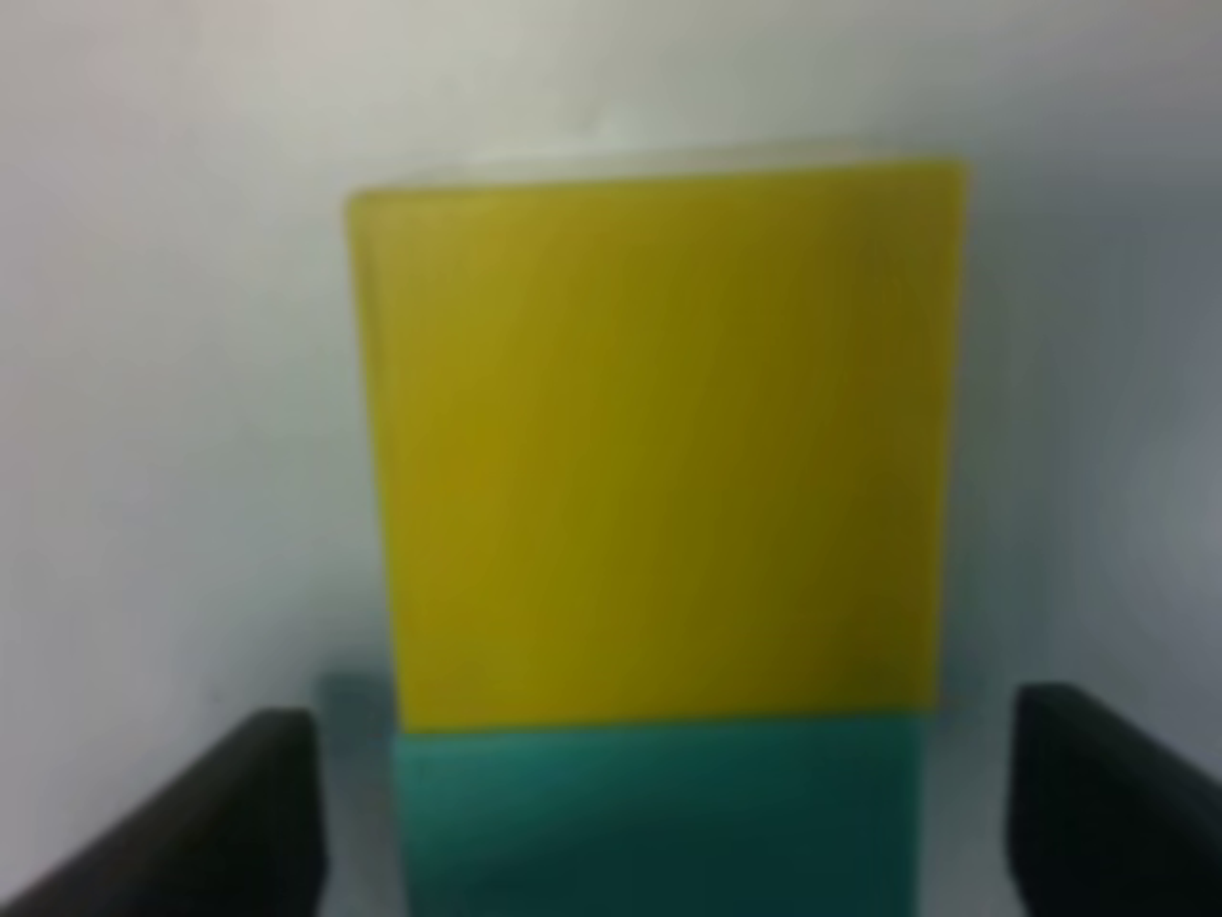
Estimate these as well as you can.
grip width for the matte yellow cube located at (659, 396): 4.2cm
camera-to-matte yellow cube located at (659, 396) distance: 8.5cm
